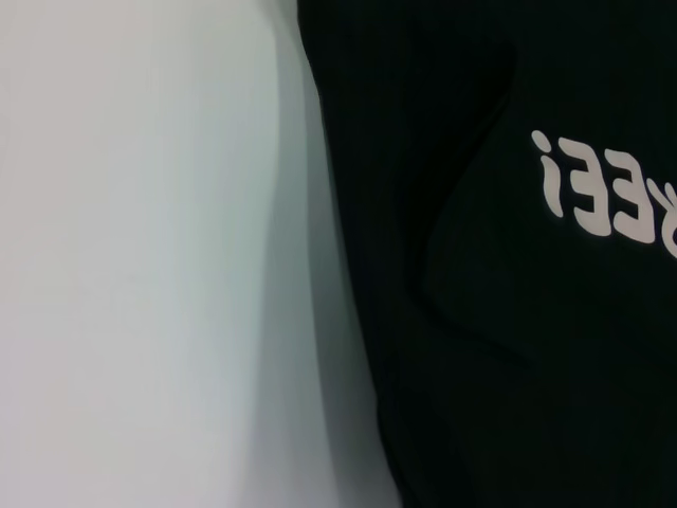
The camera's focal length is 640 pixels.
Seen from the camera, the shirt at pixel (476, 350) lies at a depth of 0.235 meters.
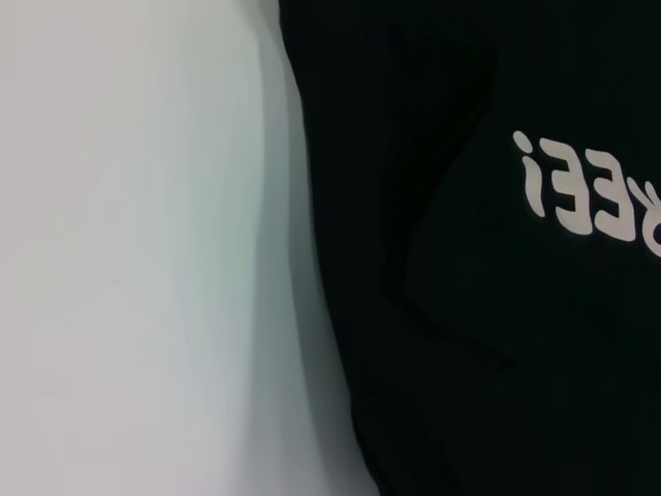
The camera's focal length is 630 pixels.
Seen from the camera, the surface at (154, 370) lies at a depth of 0.187 meters.
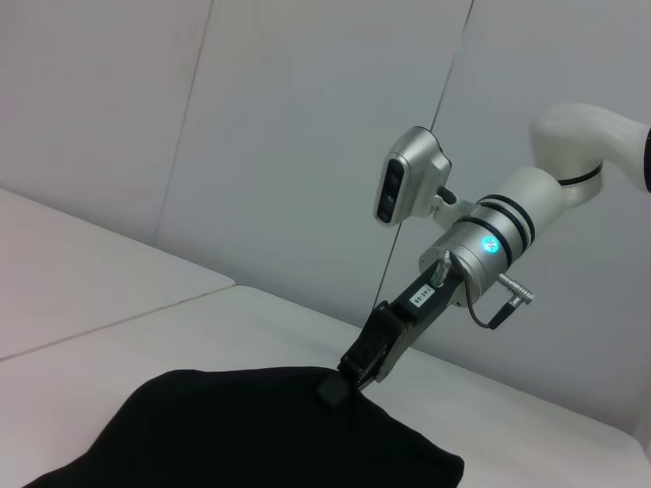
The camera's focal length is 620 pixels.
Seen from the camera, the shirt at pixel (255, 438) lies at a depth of 0.436 meters.
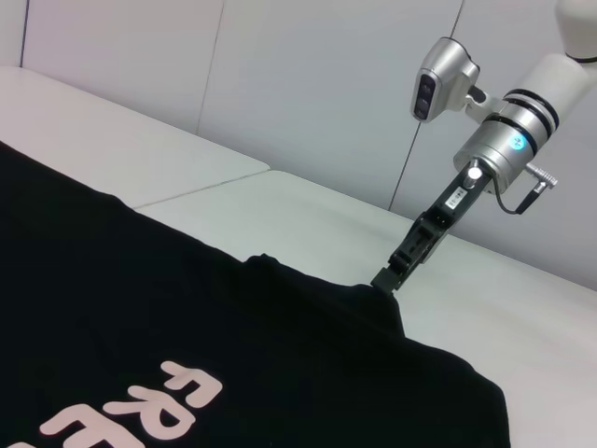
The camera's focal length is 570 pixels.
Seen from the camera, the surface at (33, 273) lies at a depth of 0.438 meters.
